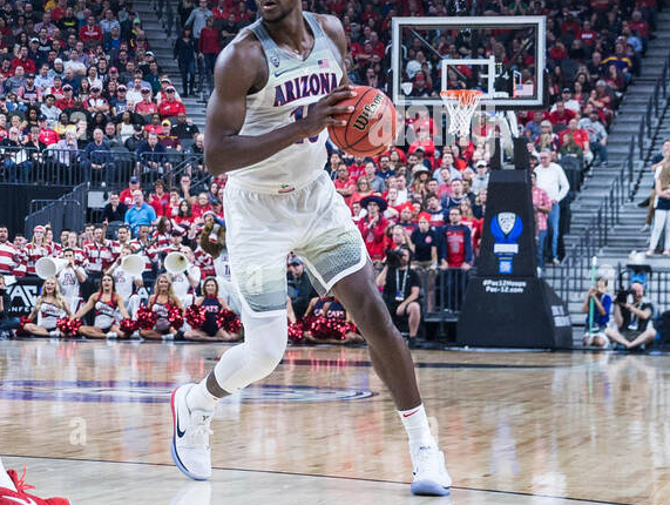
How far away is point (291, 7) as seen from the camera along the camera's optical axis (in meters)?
5.72

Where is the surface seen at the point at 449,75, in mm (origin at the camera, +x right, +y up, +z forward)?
(1576, 2422, 20302)

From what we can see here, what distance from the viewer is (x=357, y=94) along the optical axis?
5.43m

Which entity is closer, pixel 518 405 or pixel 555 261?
pixel 518 405

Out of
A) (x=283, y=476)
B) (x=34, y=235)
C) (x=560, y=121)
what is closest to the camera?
(x=283, y=476)

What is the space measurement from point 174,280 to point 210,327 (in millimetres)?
745

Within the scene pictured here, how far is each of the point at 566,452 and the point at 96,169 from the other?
15261 millimetres

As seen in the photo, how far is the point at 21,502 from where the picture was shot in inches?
189

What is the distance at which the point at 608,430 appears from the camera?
8.31 meters

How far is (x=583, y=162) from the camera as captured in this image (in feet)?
69.7

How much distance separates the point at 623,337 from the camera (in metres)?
16.4

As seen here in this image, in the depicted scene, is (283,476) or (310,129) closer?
(310,129)

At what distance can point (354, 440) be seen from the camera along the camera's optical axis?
7586mm

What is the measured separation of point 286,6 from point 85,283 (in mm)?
13149

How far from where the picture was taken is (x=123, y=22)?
2800 cm

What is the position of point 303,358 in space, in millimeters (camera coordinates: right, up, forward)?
(-302, -1028, 14576)

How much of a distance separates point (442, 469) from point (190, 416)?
1.08 meters

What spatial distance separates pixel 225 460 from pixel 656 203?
12586 mm

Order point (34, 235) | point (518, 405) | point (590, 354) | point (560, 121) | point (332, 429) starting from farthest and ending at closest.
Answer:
point (560, 121)
point (34, 235)
point (590, 354)
point (518, 405)
point (332, 429)

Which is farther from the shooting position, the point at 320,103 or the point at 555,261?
the point at 555,261

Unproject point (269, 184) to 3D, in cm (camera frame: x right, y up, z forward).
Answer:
(-26, 27, 593)

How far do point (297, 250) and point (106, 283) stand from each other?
12.3m

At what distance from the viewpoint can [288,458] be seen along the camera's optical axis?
6.86 meters
